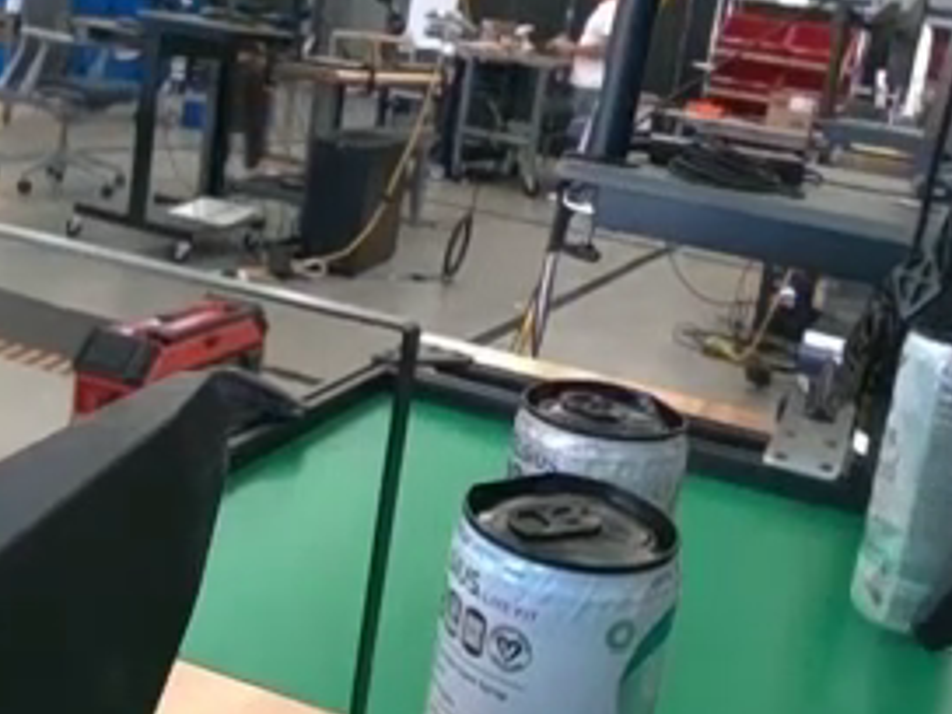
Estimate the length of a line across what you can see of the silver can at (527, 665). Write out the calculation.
True size ≈ 5.3 cm
Opposite edges: (435, 651), (656, 686)
Size in pixels = √((656 - 435)² + (686 - 651)²) = 224 px
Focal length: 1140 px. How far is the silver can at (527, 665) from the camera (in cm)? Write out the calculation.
Distance = focal length × true size / size in pixels = 1140 × 5.3 / 224 = 27.0 cm
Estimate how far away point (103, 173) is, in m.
5.11
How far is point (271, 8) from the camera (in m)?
4.86
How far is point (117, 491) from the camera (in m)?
0.08
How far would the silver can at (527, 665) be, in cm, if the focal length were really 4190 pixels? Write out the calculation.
Distance = focal length × true size / size in pixels = 4190 × 5.3 / 224 = 99.1 cm
